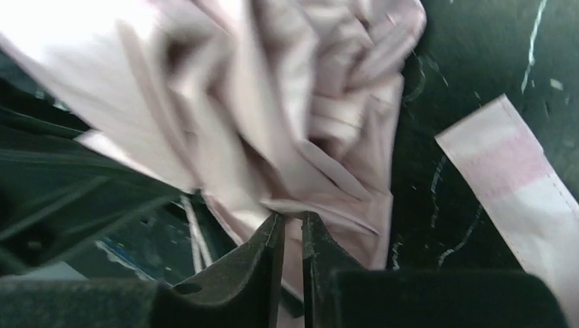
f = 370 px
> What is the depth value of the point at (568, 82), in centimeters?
12 cm
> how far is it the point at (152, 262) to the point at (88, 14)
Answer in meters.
0.21 m
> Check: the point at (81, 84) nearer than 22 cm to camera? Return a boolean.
True
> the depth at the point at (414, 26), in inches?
5 in
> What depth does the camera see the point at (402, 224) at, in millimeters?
169 mm
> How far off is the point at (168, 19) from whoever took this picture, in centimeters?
11 cm
